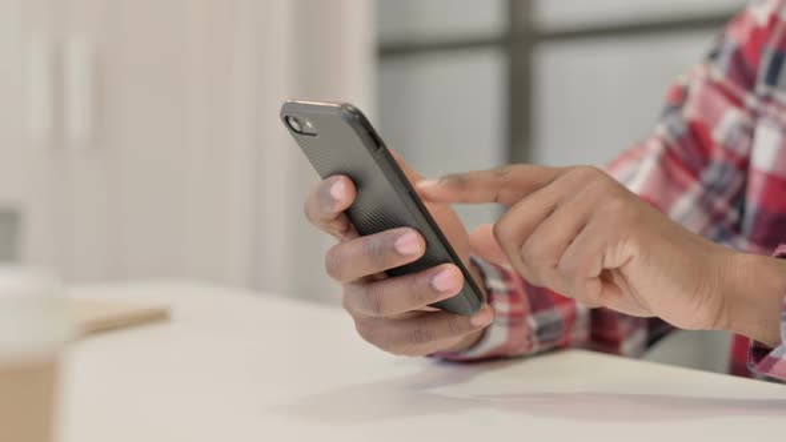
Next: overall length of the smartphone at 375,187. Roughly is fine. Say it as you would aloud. thirteen centimetres
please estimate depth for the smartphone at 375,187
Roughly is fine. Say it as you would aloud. seventy centimetres
